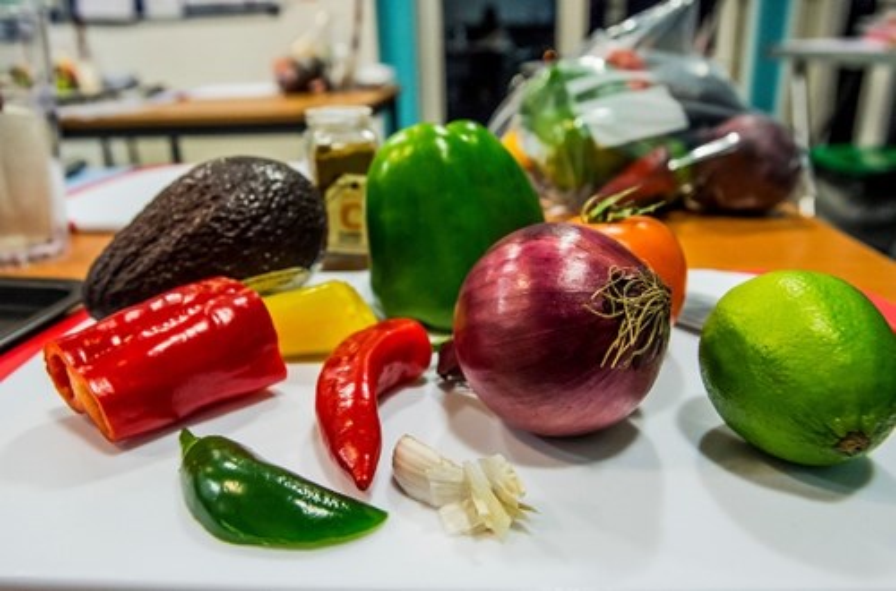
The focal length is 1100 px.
how far away is the point at x=450, y=185 from the camera in this shot Answer: The scene depth at the point at x=450, y=185 is 494 mm.
900 mm — is the green bell pepper seen at x=439, y=214 closer than that to the camera? Answer: yes
Next: the avocado seen at x=210, y=231 or the bottle seen at x=343, y=179, which is closer to the camera? Answer: Looking at the avocado seen at x=210, y=231 and the bottle seen at x=343, y=179, the camera sits closer to the avocado.
How far is the avocado seen at x=210, y=231 located from the bottle seen at x=343, y=179? Answer: Measured point to point, the avocado seen at x=210, y=231 and the bottle seen at x=343, y=179 are 109 mm apart.
Please report how much more distance separates the camera from the orange tomato seen at x=651, y=249 than from the red onion seen at x=561, y=330. Answer: The extra depth of the orange tomato seen at x=651, y=249 over the red onion seen at x=561, y=330 is 72 mm.
Which of the point at x=6, y=240 and the point at x=233, y=171 is at the front, depth-wise? Answer: Between the point at x=6, y=240 and the point at x=233, y=171, the one more in the foreground is the point at x=233, y=171.
Work out how far the point at x=361, y=462 is from the camera's viewpoint. Answer: The point at x=361, y=462 lies at roughly 383 mm from the camera.
